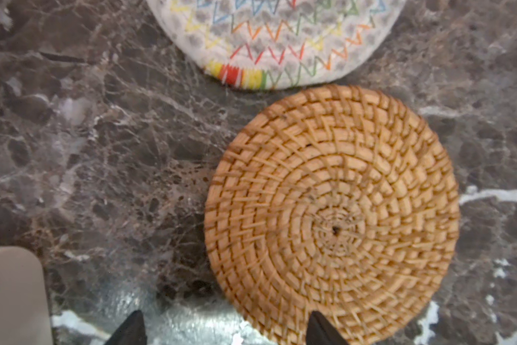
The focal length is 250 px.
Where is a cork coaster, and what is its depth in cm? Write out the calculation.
Pixel: (331, 221)
Edge pixels: (205, 225), (458, 208)
Size in pixels = √((458 − 205)² + (225 − 208)²) = 254 px
Real size ≈ 10.7 cm
Distance from the camera = focal length × real size / size in pixels = 250 × 10.7 / 254 = 10.5 cm
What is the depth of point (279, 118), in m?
0.100
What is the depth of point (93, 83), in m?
0.100
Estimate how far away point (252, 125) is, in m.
0.100
